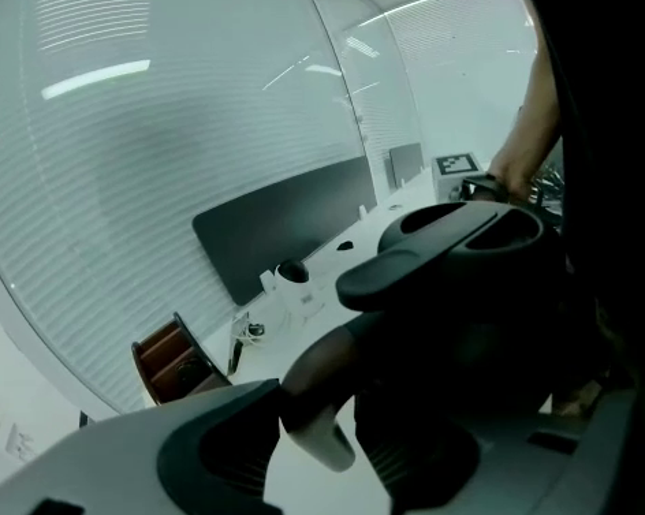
The camera is separated from the surface at 213,353 by 380 millimetres.
Looking at the surface at 294,469 and the surface at 293,327, the camera sits closer to the surface at 294,469.
The depth of the surface at 287,327 is 391 millimetres.
Seen from the camera, of the surface at 297,277 and the surface at 276,295 the further one is the surface at 276,295.
The range from the camera to the surface at 331,313 is 390 millimetres.
As the crow flies, the surface at 293,327 to the surface at 287,327 is 13 millimetres.
